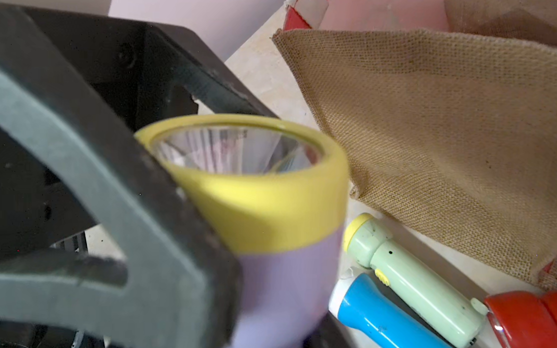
If I'm looking through this camera, how far away is the spot at pixel column 16, row 92? A rough figure will do.
2 inches
Find the distance between the tote bag seen at column 461, row 138 and the camera.
A. 45 inches
B. 27 inches
C. 16 inches
D. 9 inches
D.
Report the depth value at the spot at pixel column 502, row 253.
A. 5 inches
B. 13 inches
C. 8 inches
B.
